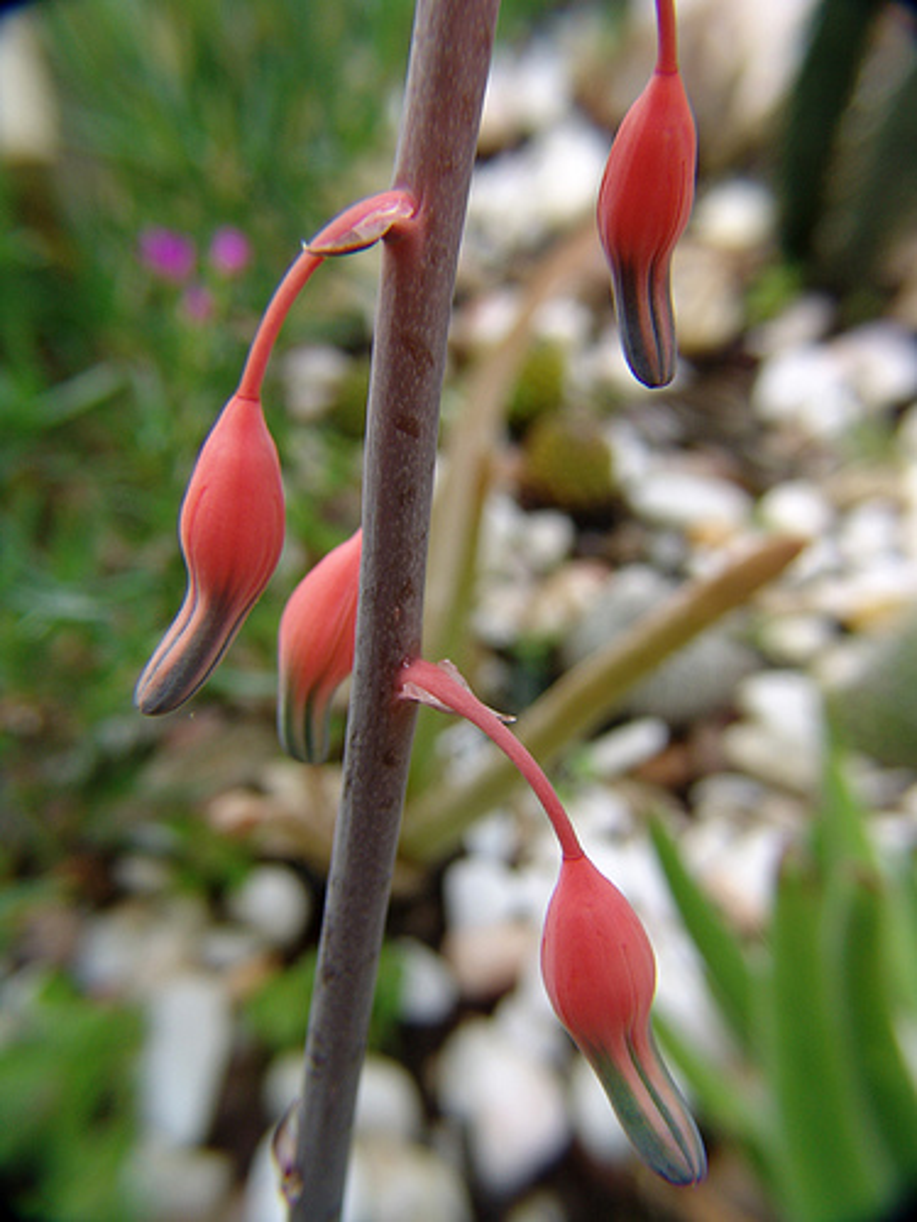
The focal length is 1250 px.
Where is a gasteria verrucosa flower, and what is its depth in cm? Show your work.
Position in the image: (590, 959)
Edges: (448, 665), (693, 1179)
Apparent size = √((693 - 448)² + (1179 - 665)²) = 569 px
Actual size ≈ 4.5 cm
Distance = focal length · actual size / apparent size = 1250 · 4.5 / 569 = 9.9 cm
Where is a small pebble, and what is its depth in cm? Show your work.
Position in the image: (502, 1105)
Edges: (465, 1025), (534, 1176)
Apparent size = √((534 - 465)² + (1176 - 1025)²) = 166 px
Actual size ≈ 2.8 cm
Distance = focal length · actual size / apparent size = 1250 · 2.8 / 166 = 21.1 cm
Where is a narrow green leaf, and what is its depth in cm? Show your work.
Position in the image: (707, 937)
Edges: (654, 819), (749, 1042)
Apparent size = √((749 - 654)² + (1042 - 819)²) = 242 px
Actual size ≈ 3.8 cm
Distance = focal length · actual size / apparent size = 1250 · 3.8 / 242 = 19.6 cm
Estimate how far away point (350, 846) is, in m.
0.107
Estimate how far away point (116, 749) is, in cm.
24.3
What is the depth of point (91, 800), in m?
0.232
